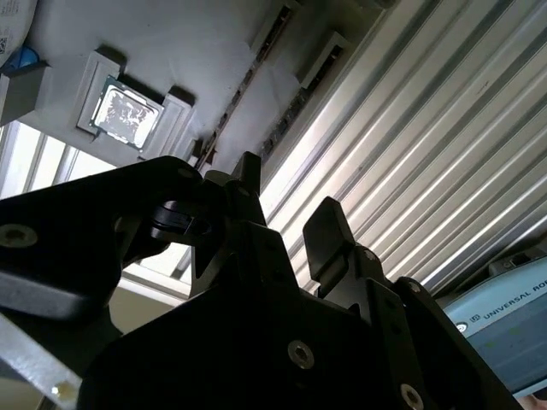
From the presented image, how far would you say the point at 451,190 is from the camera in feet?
0.930

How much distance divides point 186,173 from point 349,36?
0.160m

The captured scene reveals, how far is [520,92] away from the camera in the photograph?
0.241 meters

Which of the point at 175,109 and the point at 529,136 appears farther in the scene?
the point at 529,136

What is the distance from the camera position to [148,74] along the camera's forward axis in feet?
0.705

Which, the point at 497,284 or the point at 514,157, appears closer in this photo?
the point at 514,157

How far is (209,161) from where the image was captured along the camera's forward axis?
0.768ft

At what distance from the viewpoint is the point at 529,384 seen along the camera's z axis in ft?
1.309

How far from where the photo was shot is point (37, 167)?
0.823ft

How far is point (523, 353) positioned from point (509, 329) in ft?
0.190

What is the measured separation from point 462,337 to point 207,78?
0.197m

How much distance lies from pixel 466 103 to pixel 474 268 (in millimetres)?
177

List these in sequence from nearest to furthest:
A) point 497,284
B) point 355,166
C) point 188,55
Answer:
point 188,55 < point 355,166 < point 497,284

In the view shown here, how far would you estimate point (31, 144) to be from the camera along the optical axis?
241 mm

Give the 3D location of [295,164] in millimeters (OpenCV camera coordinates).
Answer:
(18, -31, 262)

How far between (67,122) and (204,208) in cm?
16.8

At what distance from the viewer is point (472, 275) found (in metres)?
0.342

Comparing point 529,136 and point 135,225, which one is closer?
point 135,225

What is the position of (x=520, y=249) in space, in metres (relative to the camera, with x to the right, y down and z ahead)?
(0.242, 0.044, 0.326)

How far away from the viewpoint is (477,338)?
0.339 metres

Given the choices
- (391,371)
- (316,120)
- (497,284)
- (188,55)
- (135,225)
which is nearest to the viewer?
(391,371)

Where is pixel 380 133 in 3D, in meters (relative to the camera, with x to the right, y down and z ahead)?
(0.081, -0.053, 0.252)

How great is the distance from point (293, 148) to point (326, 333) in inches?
7.54
